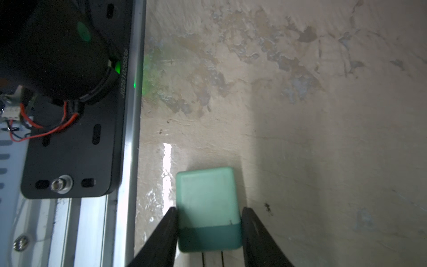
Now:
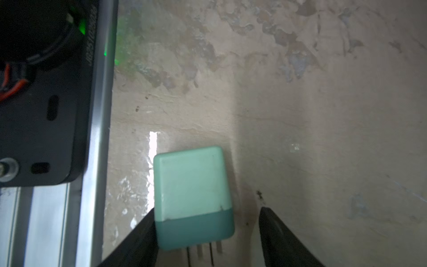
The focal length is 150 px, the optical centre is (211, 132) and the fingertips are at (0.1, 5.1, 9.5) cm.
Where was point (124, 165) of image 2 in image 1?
[151, 179]
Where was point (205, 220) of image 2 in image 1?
[216, 231]
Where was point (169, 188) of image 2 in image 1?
[188, 202]
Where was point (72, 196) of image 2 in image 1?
[109, 205]
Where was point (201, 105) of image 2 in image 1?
[213, 127]
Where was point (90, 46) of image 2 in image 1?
[123, 82]
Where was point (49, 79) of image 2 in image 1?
[93, 111]
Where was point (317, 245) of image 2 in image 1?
[323, 255]
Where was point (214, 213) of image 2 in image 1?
[224, 226]
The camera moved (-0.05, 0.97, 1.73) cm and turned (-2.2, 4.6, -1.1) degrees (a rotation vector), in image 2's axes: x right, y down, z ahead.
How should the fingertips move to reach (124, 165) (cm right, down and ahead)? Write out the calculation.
Same point in image 1: (151, 179)
Lens distortion: small
Without the rotation = (151, 179) rotated by (2.2, -4.6, 1.1) degrees = (136, 173)
Disparity in x = 136 − 124 = 12 px
Pixels from centre = 136 − 211 = -75 px
Depth = (focal length × move right − pixels from centre × move ahead) ÷ disparity = (150 × (-0.05) − (-75) × 1.73) ÷ 12 = (-7.5 − (-129.75)) ÷ 12 = 122.25 ÷ 12 = 10.2 cm
Right of the camera = (x − centre x) × depth ÷ focal length = (124 − 211) × 10.2 ÷ 150 = -5.9 cm
Down from the camera = (y − centre y) × depth ÷ focal length = (165 − 132) × 10.2 ÷ 150 = 2.2 cm
From the fingertips = (right, down, depth) − fingertips = (-5.9, 2.2, 10.2) − (0.1, 5.1, 9.5) = (-6.0, -2.9, 0.7) cm
Is that point where the fingertips would close? no
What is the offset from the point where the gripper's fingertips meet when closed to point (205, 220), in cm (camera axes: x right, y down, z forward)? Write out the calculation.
Same point in image 1: (216, 231)
Lens distortion: small
Without the rotation = (216, 231) rotated by (2.2, -4.6, 1.1) degrees = (202, 223)
Disparity in x = 202 − 205 = -3 px, too small to triangulate
Depth by eye ≈ 7.6 cm
Right of the camera ≈ -0.3 cm
Down from the camera ≈ 4.2 cm
From the fingertips = (right, down, depth) − fingertips = (-0.3, 4.2, 7.6) − (0.1, 5.1, 9.5) = (-0.4, -0.9, -1.9) cm
Is that point where the fingertips would close? maybe
